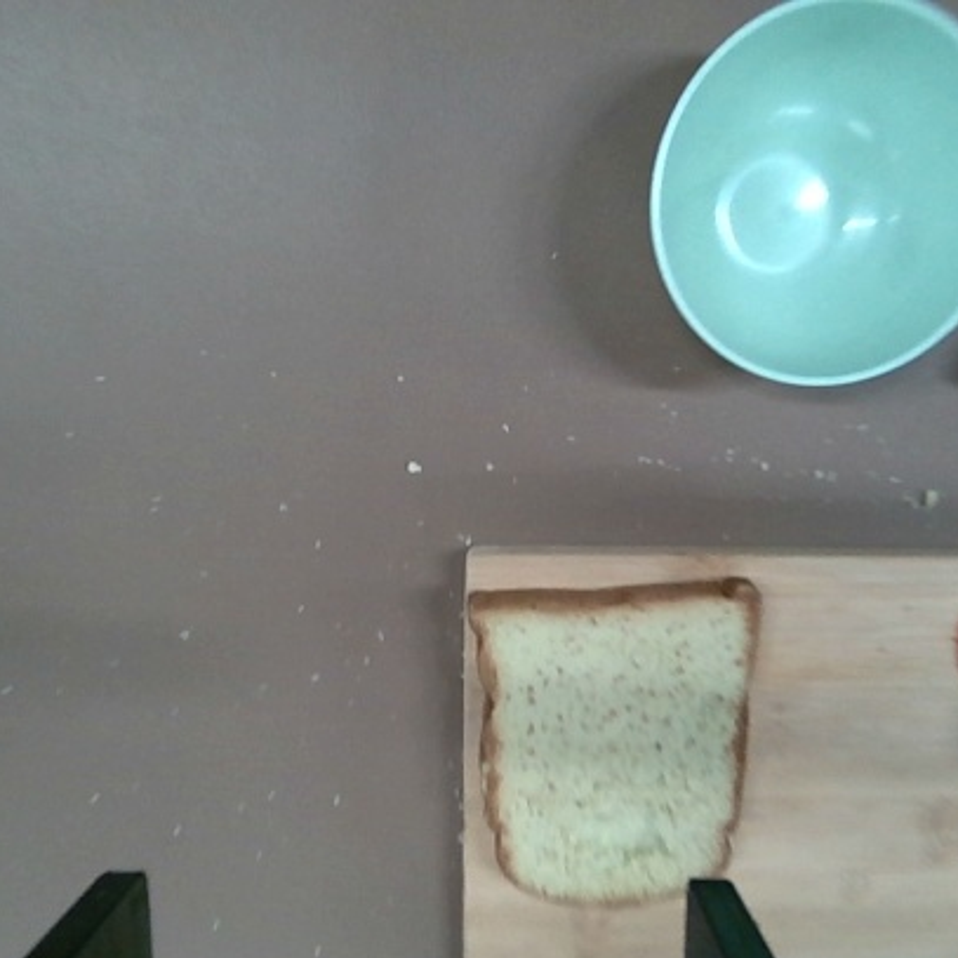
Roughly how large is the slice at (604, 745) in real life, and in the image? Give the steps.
Actual size: about 10.8 cm
Edge pixels: (481, 752), (745, 737)
Size in pixels = sqrt((745 - 481)^2 + (752 - 737)^2) = 264 px
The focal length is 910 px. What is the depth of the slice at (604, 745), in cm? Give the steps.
Distance from the camera = focal length * actual size / size in pixels = 910 * 10.8 / 264 = 37.2 cm
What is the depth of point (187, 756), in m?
0.406
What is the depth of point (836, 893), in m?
0.416
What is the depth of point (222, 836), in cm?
41.7
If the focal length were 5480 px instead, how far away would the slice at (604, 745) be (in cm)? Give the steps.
Distance from the camera = focal length * actual size / size in pixels = 5480 * 10.8 / 264 = 224.2 cm
